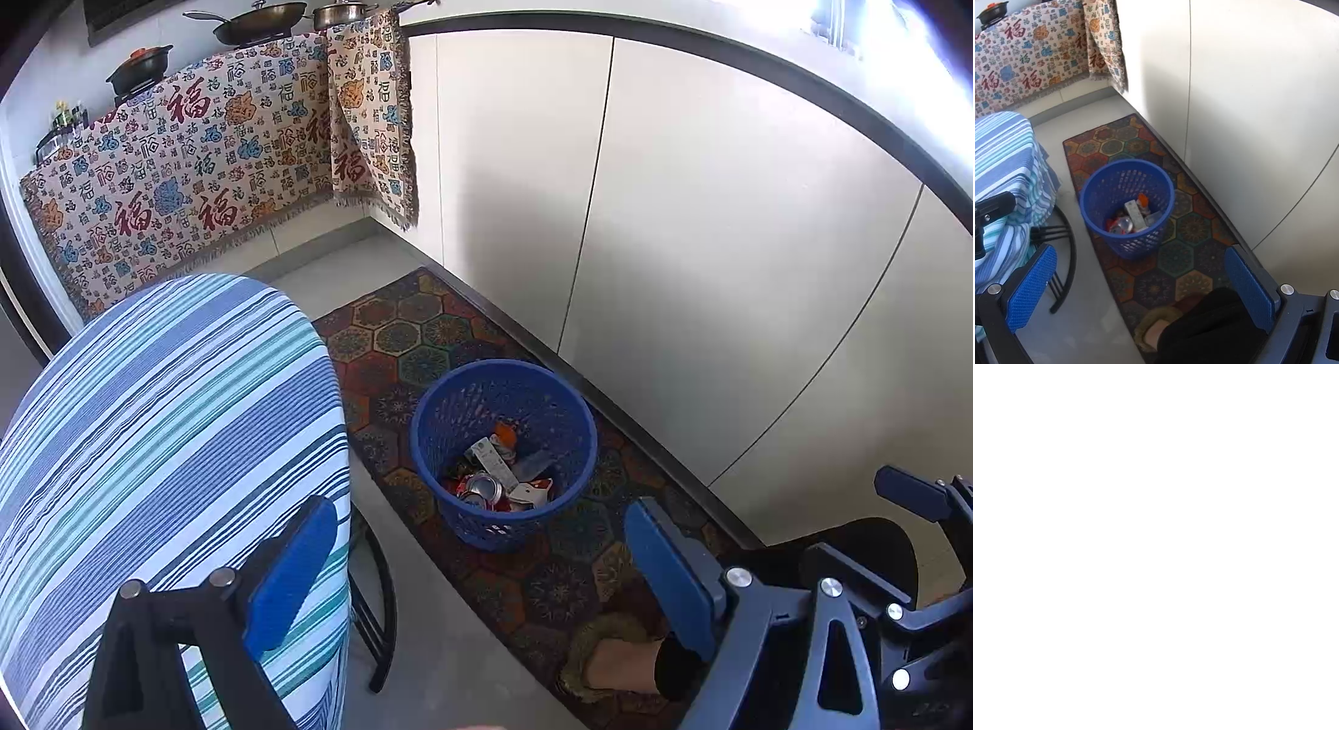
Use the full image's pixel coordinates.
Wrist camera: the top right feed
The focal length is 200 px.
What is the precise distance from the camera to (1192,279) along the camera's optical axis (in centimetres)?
59.0

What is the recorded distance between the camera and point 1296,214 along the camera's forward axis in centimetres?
32.2

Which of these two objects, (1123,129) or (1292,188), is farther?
(1123,129)

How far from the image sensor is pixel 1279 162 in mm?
327

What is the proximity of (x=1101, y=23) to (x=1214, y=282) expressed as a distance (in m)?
1.161

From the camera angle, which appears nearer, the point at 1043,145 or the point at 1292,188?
the point at 1292,188

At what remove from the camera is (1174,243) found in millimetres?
667

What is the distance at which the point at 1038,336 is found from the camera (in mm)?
461

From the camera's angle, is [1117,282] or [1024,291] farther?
[1117,282]

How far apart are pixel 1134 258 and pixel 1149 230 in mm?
233

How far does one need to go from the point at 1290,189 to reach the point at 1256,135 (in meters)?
0.124

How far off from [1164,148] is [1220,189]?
1.427 feet

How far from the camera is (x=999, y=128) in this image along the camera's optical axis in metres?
0.392

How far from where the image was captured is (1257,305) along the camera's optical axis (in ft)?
0.217

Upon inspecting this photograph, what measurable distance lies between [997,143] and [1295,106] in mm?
590

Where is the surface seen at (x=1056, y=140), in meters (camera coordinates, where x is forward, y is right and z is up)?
(1.013, -0.561, 0.236)

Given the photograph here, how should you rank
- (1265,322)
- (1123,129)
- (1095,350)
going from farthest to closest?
(1123,129) → (1095,350) → (1265,322)

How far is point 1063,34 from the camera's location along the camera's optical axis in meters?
0.768

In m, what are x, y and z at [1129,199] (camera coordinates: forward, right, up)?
(0.659, -0.089, -0.056)

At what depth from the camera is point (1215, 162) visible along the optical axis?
1.762ft

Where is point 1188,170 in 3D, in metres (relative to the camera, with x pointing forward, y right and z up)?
(0.751, 0.118, 0.043)

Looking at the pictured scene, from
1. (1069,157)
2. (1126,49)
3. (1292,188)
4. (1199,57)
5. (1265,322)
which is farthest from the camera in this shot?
(1069,157)

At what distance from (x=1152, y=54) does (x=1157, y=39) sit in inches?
2.88
